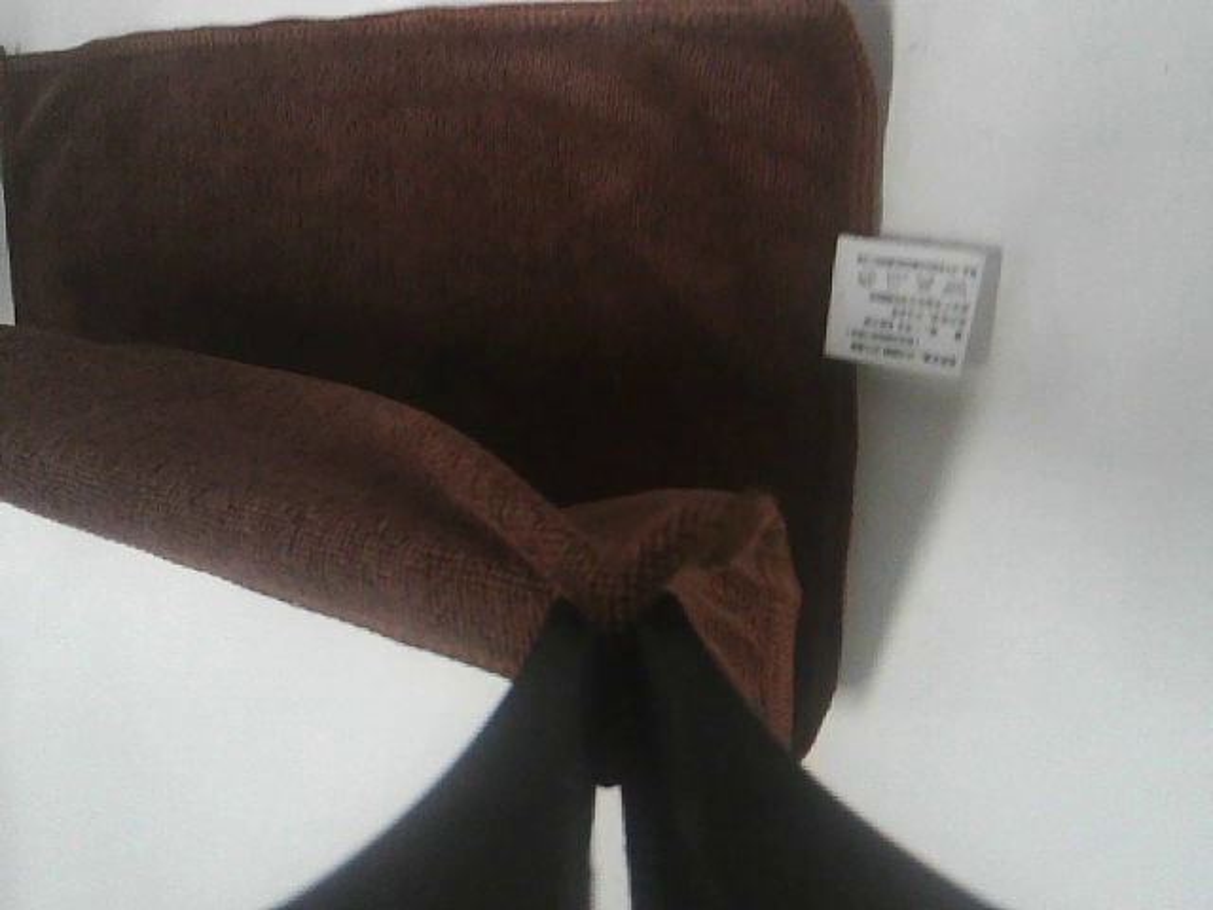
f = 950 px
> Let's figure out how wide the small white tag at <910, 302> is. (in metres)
Around 0.033 m.
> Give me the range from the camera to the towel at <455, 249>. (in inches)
Around 9.9 in.
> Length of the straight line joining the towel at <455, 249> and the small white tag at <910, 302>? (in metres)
Around 0.117 m.
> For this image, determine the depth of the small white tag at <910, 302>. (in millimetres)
Around 205 mm.
